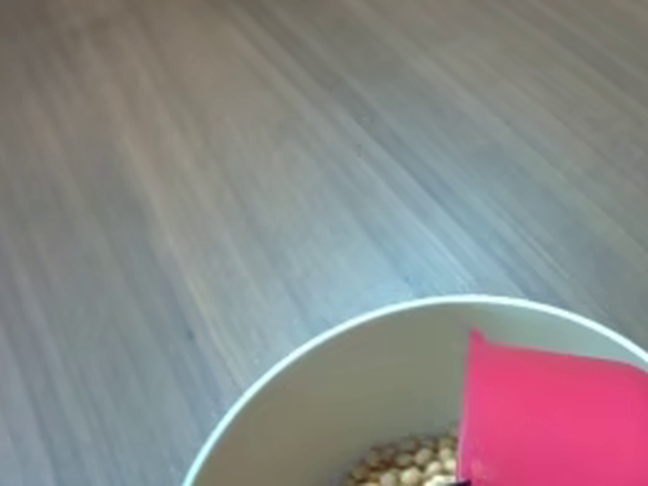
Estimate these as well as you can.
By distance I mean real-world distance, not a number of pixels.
### Quick check: how far is the spot at (153, 337) from the spot at (297, 93)?
189 millimeters

### What's the range from the camera to the spot at (409, 205)?
447 millimeters

### Could you check which is nearer to the camera, the spot at (153, 337) or the spot at (31, 245)?
the spot at (153, 337)

### Tell me the distance between the camera and the spot at (36, 95).
595 millimeters

### Straight-line distance, the spot at (409, 205) to the spot at (36, 95)?
292 millimeters

### How far does the spot at (297, 93) lie from the point of view of this shot?
533 millimeters

